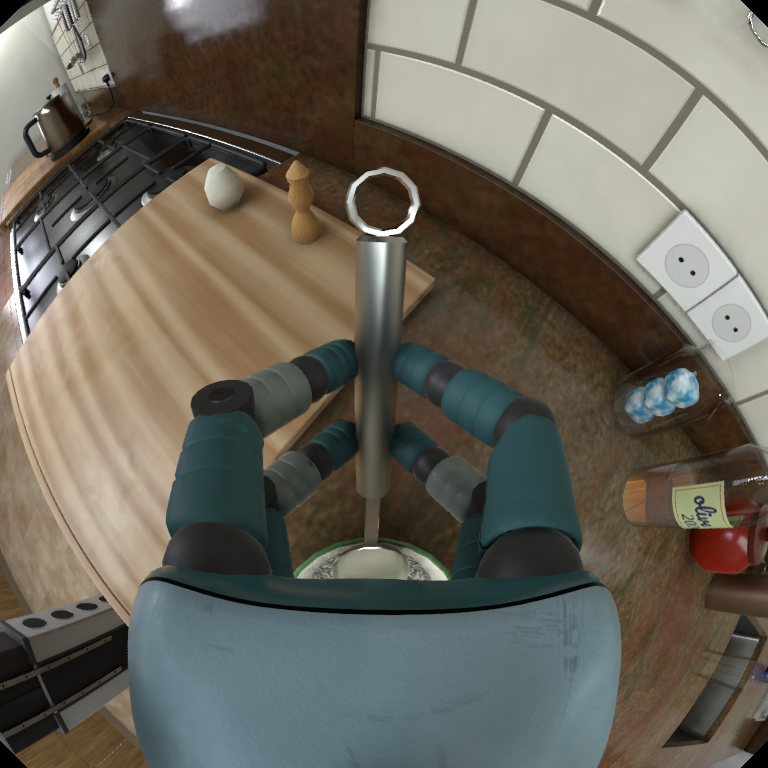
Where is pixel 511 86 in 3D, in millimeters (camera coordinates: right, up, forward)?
(121, 282, 186)

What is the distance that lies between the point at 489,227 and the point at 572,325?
16.3 cm

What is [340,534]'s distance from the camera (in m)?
0.262

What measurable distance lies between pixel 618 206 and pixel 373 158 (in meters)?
0.314

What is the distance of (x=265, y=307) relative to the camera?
303 millimetres

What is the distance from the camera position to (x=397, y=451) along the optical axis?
0.125 metres

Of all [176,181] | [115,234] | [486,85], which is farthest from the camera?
[176,181]

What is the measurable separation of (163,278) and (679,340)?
0.621 meters

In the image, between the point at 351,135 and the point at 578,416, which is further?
the point at 351,135

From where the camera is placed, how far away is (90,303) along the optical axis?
29.1 cm

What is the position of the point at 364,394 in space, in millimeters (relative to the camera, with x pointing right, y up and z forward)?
(-7, -4, 114)

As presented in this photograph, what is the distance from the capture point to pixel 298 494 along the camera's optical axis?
0.102 m

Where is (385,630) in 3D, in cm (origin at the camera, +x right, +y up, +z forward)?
(0.0, -2.6, 2.6)

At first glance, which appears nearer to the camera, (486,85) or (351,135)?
(486,85)

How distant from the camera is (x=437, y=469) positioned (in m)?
0.110

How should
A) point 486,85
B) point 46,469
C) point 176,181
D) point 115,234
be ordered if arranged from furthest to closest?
1. point 176,181
2. point 115,234
3. point 46,469
4. point 486,85

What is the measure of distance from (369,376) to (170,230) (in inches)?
16.66

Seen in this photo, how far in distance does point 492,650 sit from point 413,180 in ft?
1.454

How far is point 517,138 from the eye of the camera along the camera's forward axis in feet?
0.763

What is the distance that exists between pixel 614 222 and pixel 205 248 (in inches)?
18.36

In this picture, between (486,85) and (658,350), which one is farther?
(658,350)

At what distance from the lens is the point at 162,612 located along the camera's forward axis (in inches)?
0.95

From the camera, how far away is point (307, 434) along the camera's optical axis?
11.32 inches
